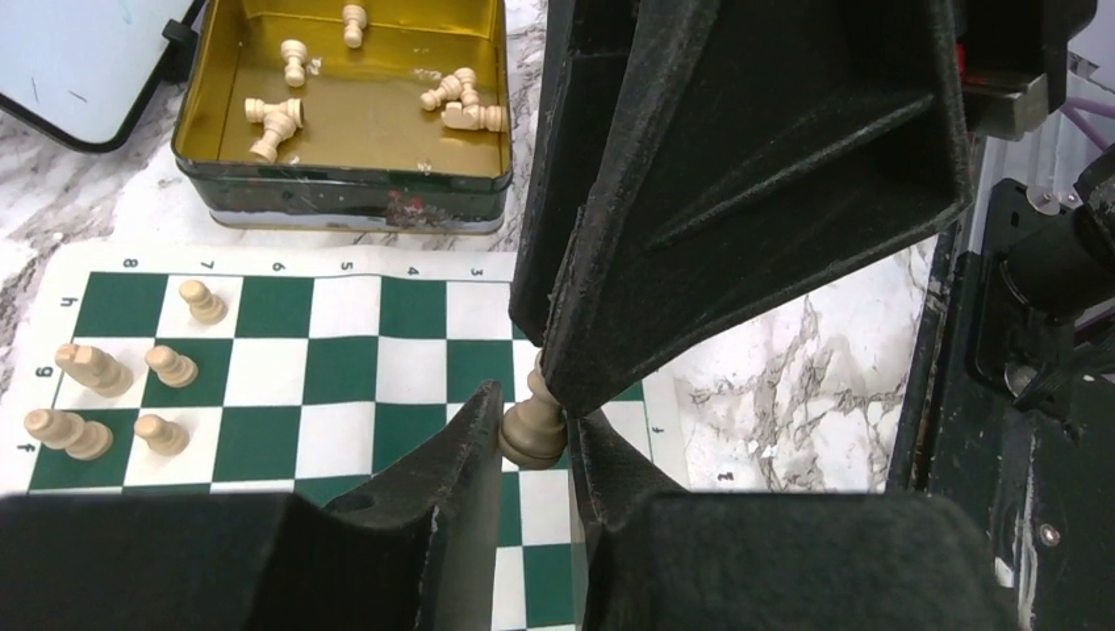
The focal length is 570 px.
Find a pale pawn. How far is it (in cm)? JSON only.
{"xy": [175, 368], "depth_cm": 27.2}
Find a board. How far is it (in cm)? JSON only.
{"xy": [362, 338], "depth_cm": 30.9}
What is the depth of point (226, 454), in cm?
27.3
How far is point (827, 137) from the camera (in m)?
0.090
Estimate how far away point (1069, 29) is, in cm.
8.7
